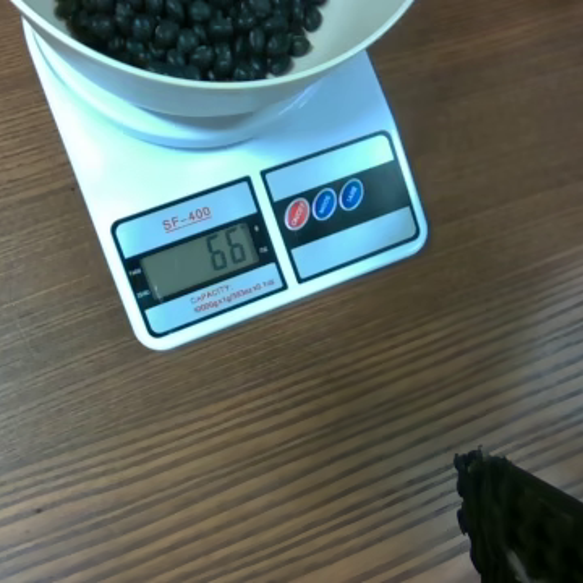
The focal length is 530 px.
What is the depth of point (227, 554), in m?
0.25
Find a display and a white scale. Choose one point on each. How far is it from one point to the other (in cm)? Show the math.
Display: pixel (217, 253), depth ≈ 24.1 cm
White scale: pixel (253, 208), depth ≈ 24.3 cm
Offset in the image plane ≈ 2.7 cm
Depth offset = 24.3 - 24.1 = 0.2 cm
Total distance = √(offset in the image plane² + depth offset²) = √(2.7² + 0.2²) = 2.7 cm
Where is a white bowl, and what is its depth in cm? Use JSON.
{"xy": [170, 94], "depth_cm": 17.1}
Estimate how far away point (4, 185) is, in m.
0.25
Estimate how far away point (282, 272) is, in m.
0.25
